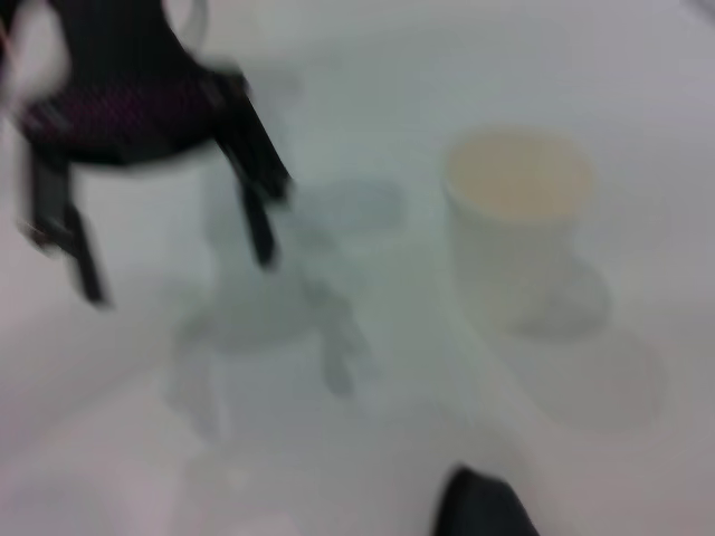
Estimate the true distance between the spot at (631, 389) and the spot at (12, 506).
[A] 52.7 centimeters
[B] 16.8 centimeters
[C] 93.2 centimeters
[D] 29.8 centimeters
D
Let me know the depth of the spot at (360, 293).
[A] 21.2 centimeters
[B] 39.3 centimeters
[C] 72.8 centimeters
B
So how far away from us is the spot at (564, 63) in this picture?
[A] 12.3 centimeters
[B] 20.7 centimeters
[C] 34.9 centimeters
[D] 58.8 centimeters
D
